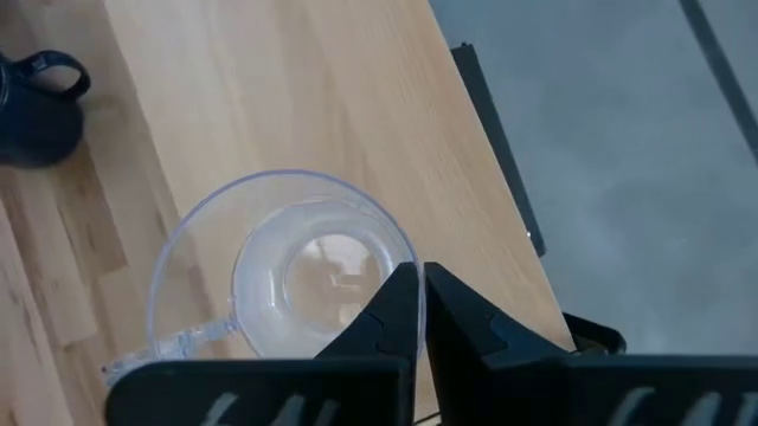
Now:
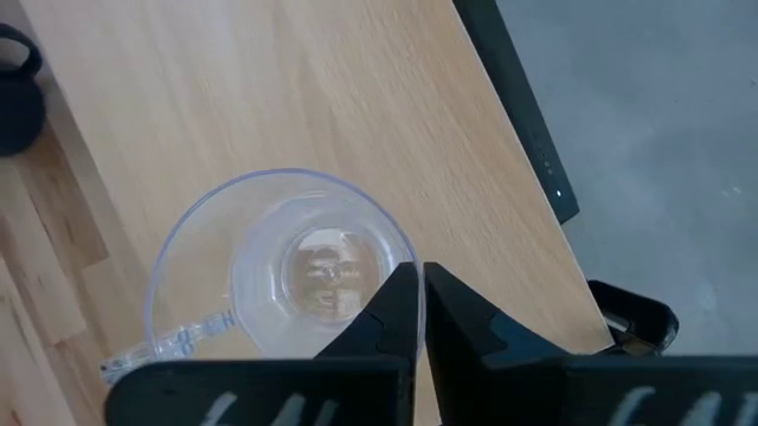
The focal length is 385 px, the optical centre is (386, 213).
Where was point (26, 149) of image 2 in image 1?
[60, 161]
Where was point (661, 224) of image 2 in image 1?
[618, 270]
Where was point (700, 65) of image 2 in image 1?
[651, 131]
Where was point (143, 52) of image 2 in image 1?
[217, 96]
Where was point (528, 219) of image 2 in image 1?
[514, 249]
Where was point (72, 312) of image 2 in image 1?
[85, 317]
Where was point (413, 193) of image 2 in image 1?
[427, 223]
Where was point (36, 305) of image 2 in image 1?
[49, 308]
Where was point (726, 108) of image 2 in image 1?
[672, 169]
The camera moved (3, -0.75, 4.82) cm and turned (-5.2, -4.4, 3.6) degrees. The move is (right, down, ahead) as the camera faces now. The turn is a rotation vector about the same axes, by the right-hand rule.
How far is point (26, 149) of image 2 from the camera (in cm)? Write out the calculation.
In image 1: (60, 161)
Lens distortion: small
Corrected for the turn = (60, 161) rotated by (5.2, 4.4, -3.6) degrees = (100, 148)
Parallax in x = 100 − 26 = 74 px
Pixels from centre = 100 − 386 = -286 px
Depth = (focal length × move right − pixels from centre × move ahead) ÷ parallax = (385 × 3 − (-286) × 4.82) ÷ 74 = (1155 − (-1378.52)) ÷ 74 = 2533.52 ÷ 74 = 34.2 cm
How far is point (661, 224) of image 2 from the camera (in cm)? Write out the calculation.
In image 1: (618, 270)
Lens distortion: small
Corrected for the turn = (618, 270) rotated by (5.2, 4.4, -3.6) degrees = (661, 220)
Parallax in y = 220 − 224 = -4 px, too small to triangulate
Estimated depth ≈ 112.9 cm
